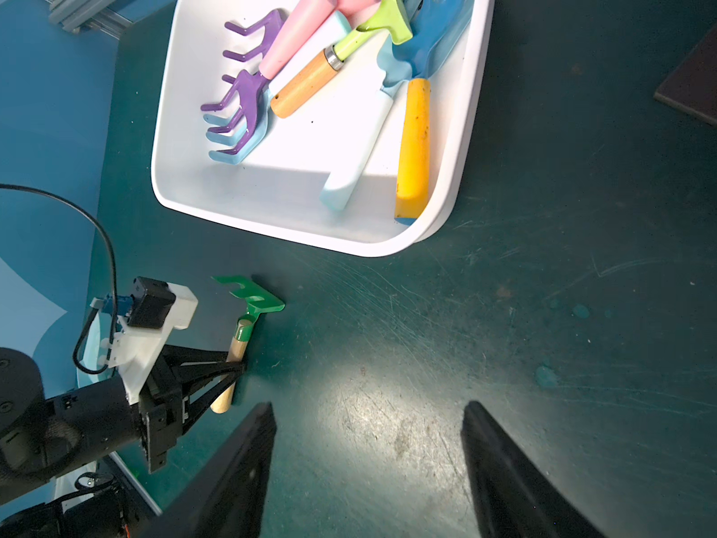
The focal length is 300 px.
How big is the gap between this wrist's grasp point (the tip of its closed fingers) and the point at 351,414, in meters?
0.195

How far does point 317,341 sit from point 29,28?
776 mm

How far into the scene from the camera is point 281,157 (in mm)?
334

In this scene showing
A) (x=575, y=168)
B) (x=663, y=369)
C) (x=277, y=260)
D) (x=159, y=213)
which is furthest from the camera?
(x=159, y=213)

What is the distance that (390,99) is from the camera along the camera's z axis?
0.260 m

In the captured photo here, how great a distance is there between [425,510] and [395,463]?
3.6 cm

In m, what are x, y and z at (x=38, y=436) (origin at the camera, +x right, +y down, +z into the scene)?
(-0.223, 0.109, 0.212)

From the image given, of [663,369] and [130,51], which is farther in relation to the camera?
[130,51]

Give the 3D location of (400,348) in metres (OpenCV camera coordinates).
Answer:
(0.035, 0.061, 0.254)

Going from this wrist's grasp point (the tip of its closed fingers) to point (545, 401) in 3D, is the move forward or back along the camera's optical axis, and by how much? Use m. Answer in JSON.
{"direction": "forward", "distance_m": 0.104}

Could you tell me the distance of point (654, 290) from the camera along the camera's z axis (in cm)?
17.5

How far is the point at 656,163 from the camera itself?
0.575 ft

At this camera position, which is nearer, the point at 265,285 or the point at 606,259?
the point at 606,259

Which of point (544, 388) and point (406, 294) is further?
point (406, 294)

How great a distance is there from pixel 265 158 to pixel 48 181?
0.560m

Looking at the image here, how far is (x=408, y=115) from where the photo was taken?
0.764 feet

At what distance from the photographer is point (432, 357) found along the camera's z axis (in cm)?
24.0

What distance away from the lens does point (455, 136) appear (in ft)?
0.554

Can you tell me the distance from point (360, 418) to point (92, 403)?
218 millimetres

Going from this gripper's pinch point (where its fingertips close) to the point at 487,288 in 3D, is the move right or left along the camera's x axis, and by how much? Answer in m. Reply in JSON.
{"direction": "right", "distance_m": 0.094}

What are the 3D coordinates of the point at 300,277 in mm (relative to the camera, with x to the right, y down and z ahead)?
(-61, 7, 315)

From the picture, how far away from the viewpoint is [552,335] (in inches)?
7.86

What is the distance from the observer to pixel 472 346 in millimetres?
225

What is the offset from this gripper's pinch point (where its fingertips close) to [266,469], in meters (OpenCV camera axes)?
(-0.029, 0.009, -0.003)

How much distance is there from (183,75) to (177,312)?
10.34 inches

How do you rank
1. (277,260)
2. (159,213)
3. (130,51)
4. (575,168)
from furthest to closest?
1. (130,51)
2. (159,213)
3. (277,260)
4. (575,168)

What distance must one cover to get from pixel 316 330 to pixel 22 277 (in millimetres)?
679
